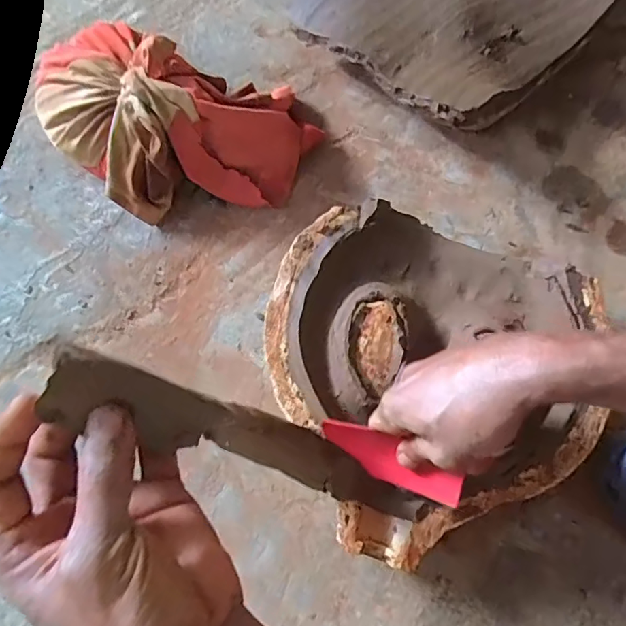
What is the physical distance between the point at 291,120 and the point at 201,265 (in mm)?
174

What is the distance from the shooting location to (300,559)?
17.31 inches

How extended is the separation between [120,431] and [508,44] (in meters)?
0.51

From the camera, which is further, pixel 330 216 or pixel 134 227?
pixel 134 227

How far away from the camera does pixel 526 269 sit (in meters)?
0.46

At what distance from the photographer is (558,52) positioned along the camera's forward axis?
52.9cm

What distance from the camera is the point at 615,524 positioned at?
0.44 meters

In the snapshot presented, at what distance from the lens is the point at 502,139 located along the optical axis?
54.7cm

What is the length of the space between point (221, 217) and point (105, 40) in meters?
0.20

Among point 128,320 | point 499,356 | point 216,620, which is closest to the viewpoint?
point 216,620

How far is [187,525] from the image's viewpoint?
0.26 metres

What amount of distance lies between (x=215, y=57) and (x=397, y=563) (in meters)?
0.54

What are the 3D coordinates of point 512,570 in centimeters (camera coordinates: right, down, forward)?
(17.0, 21.9, 44.1)

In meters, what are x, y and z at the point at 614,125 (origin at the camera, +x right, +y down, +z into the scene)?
(0.323, -0.201, 0.553)

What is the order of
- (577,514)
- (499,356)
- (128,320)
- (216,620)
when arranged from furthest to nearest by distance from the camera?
(128,320), (577,514), (499,356), (216,620)

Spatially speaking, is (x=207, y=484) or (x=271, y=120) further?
(x=271, y=120)

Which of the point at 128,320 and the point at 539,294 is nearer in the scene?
the point at 539,294

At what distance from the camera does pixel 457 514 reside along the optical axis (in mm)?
398

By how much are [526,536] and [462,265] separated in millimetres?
242

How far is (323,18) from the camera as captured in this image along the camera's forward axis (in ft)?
1.71

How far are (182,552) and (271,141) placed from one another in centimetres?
39.1

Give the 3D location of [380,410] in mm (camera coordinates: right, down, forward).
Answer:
(48, 70, 373)

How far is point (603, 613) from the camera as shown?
1.408ft
